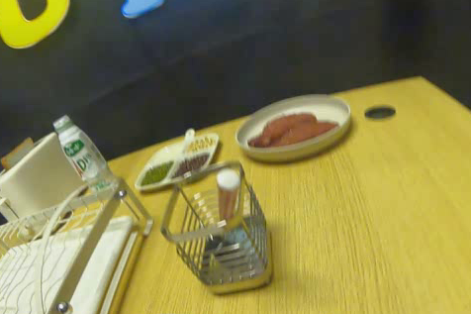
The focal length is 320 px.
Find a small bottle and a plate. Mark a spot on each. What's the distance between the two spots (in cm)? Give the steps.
Small bottle: at (81, 151), depth ~ 49.6 cm
Plate: at (328, 106), depth ~ 52.3 cm
Gap in the image plane ~ 43.5 cm
Depth gap = 52.3 - 49.6 = 2.7 cm
Straight-line distance = sqrt(gap in the image plane**2 + depth gap**2) = sqrt(43.5**2 + 2.7**2) = 43.6 cm
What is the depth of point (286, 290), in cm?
27.6
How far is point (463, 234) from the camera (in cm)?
25.5
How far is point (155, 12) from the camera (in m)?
0.53
